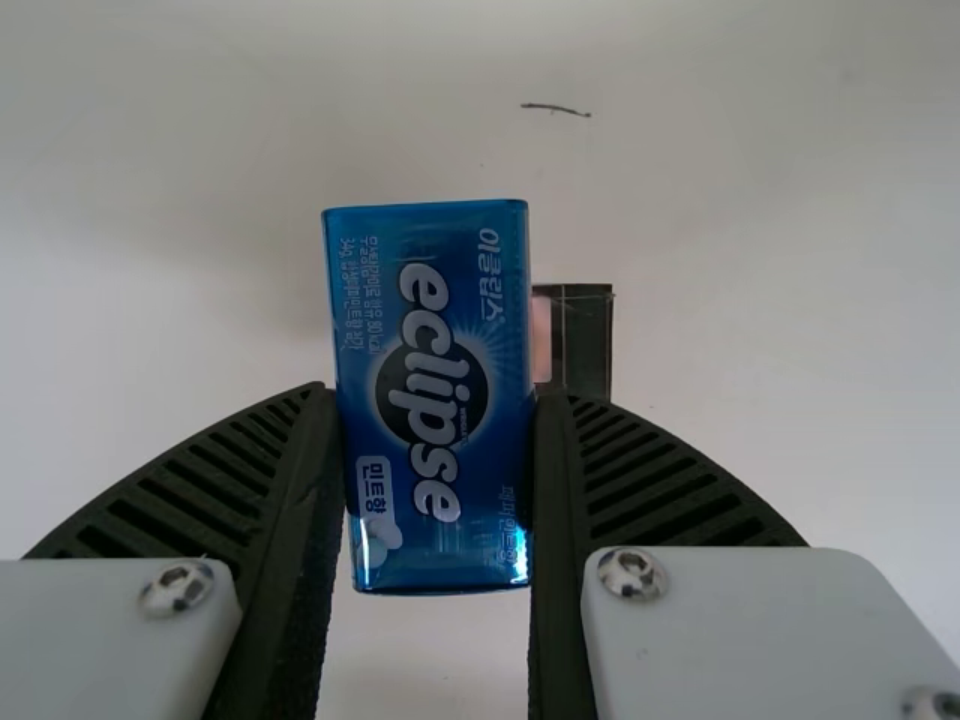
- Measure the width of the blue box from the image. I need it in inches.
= 1.5
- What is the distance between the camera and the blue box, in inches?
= 4.3
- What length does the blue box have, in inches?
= 3.0
